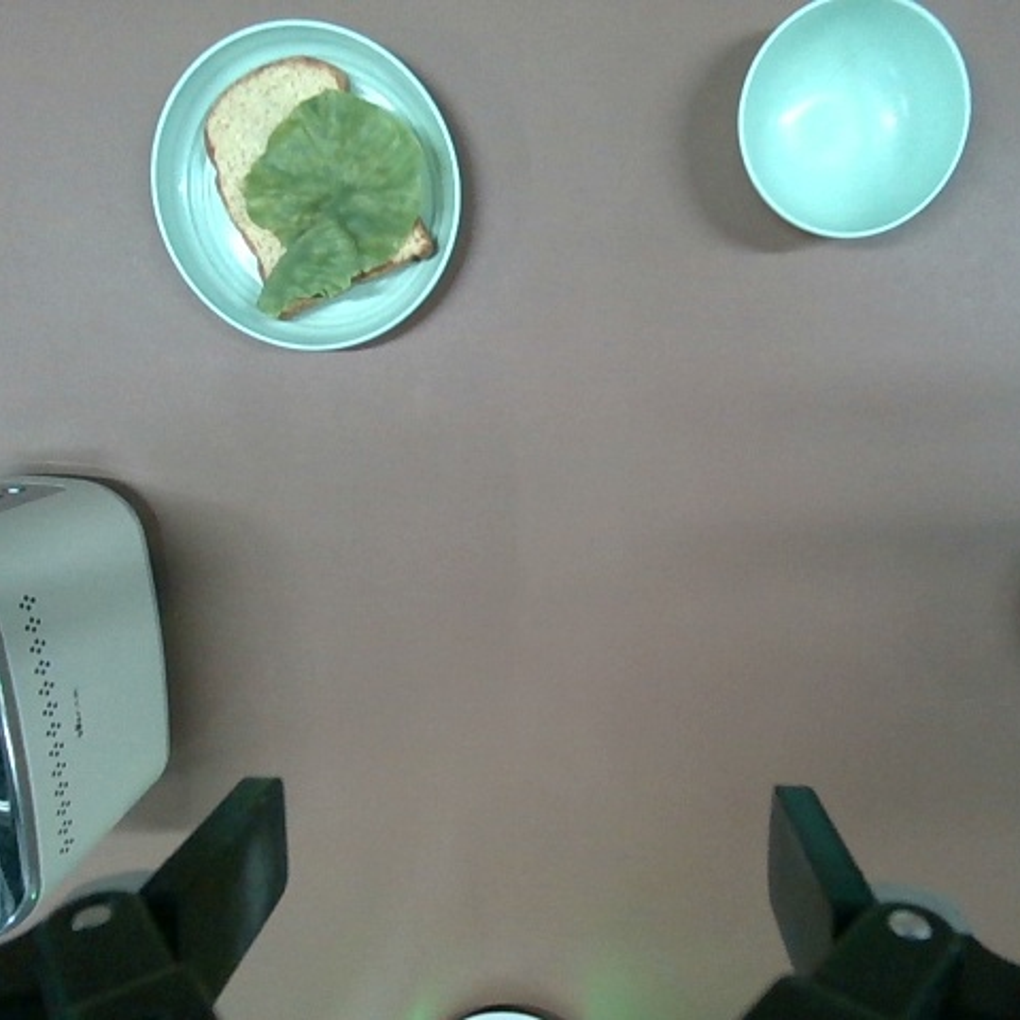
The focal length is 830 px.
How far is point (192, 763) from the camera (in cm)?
64.7
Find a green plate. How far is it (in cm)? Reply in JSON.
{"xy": [207, 249], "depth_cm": 54.1}
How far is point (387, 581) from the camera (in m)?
0.608
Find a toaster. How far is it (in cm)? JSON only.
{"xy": [28, 642], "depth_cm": 46.4}
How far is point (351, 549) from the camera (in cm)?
60.3
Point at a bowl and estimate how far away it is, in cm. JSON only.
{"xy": [855, 105], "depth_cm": 52.0}
